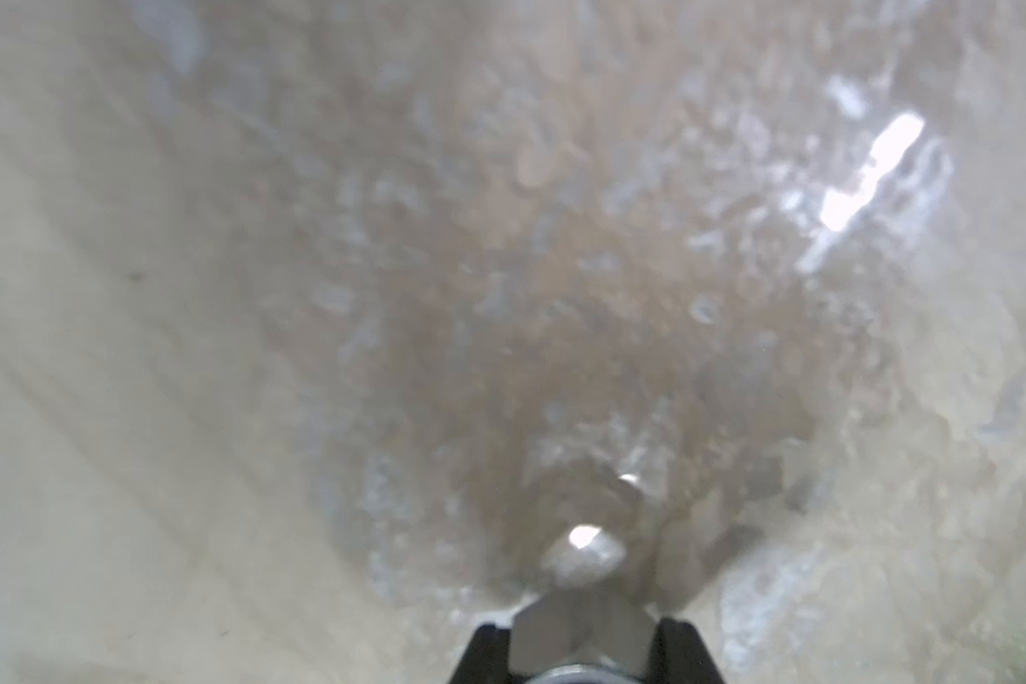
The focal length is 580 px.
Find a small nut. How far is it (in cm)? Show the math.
Pixel: (585, 624)
Endpoints: (512, 630), (655, 633)
Size in the image = √((655 − 512)² + (633 − 630)²) = 143 px
Physical size ≈ 2.2 cm
Depth = focal length × physical size / size in the image = 580 × 2.2 / 143 = 8.9 cm
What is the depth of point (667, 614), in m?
0.103
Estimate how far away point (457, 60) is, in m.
0.070
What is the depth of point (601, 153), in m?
0.072
